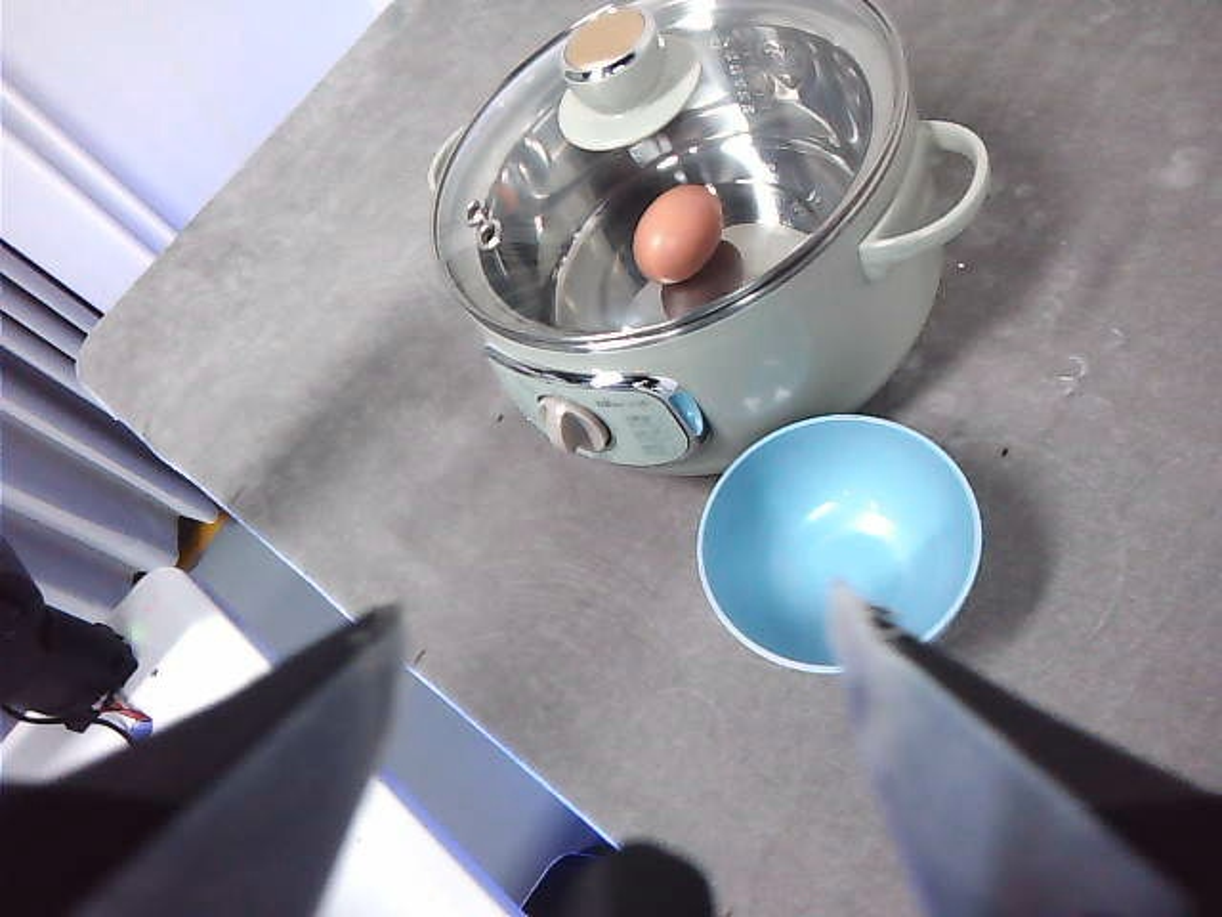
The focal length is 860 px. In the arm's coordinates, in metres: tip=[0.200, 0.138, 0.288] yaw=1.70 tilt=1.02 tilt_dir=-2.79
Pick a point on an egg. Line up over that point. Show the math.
Egg: pixel (676, 237)
Where the gripper would land: (850, 894)
Gap right in the image ≈ -0.036 m
Gap up in the image ≈ 0.297 m
Image right, in the arm's axes = (cos(yaw), sin(yaw)) = (cos(1.70), sin(1.70)) = (-0.129, 0.992)
Image up, in the arm's axes = (-sin(yaw), cos(yaw)) = (-0.992, -0.129)
Move = gap right * image right + gap up * image up = -0.036 * (-0.129, 0.992) + 0.297 * (-0.992, -0.129) = (-0.290, -0.074) m
New position = tip + move = (0.200, 0.138) + (-0.290, -0.074) = (-0.090, 0.064) m
Length of the move = sqrt((-0.290)^2 + (-0.074)^2) = 0.299 m
Lined up to begin with (within 0.02 m)? 0.299 >= 0.02, so no
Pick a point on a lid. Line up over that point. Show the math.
Lid: pixel (770, 104)
Where the gripper would land: (850, 894)
Gap right in the image ≈ 0.022 m (measured in the arm's xy plane; from this camera angle, the point appears left of the landing spot)
Gap up in the image ≈ 0.360 m
Image right, in the arm's axes = (cos(yaw), sin(yaw)) = (cos(1.70), sin(1.70)) = (-0.129, 0.992)
Image up, in the arm's axes = (-sin(yaw), cos(yaw)) = (-0.992, -0.129)
Move = gap right * image right + gap up * image up = 0.022 * (-0.129, 0.992) + 0.360 * (-0.992, -0.129) = (-0.360, -0.025) m
New position = tip + move = (0.200, 0.138) + (-0.360, -0.025) = (-0.160, 0.113) m
Length of the move = sqrt((-0.360)^2 + (-0.025)^2) = 0.361 m
Lined up to begin with (within 0.02 m)? 0.361 >= 0.02, so no
